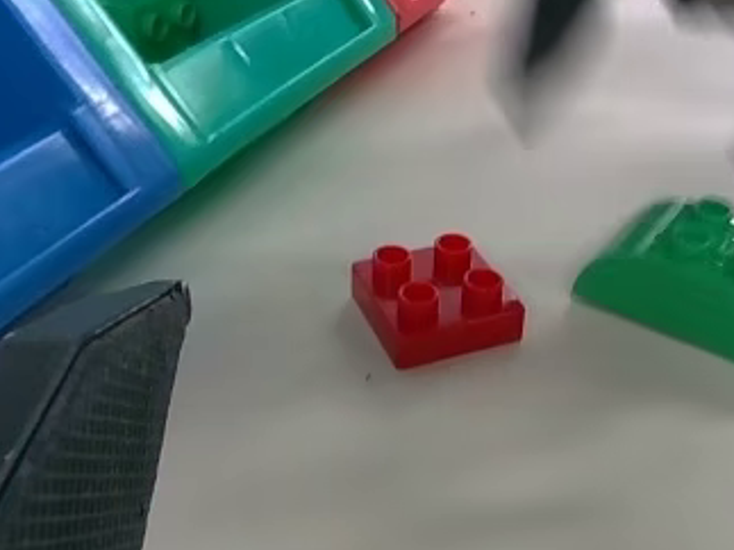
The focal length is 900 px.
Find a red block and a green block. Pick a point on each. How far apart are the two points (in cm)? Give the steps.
Red block: at (435, 303), depth ~ 19.4 cm
Green block: at (691, 271), depth ~ 20.2 cm
Difference across the image ~ 5.8 cm
Depth difference = 20.2 - 19.4 = 0.8 cm
Distance = sqrt(difference across the image**2 + depth difference**2) = sqrt(5.8**2 + 0.8**2) = 5.9 cm
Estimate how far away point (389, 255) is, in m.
0.210
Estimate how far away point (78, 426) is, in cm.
7.0
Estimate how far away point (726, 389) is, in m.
0.196
